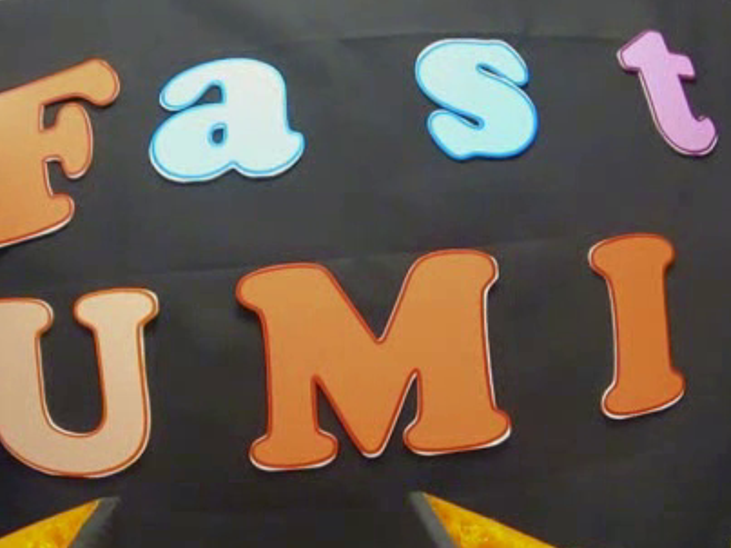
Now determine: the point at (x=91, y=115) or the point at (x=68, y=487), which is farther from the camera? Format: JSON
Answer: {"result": "point at (x=91, y=115)"}
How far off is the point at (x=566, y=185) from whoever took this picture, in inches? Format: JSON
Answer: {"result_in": 35.1}
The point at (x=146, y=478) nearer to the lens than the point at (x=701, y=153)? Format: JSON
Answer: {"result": true}
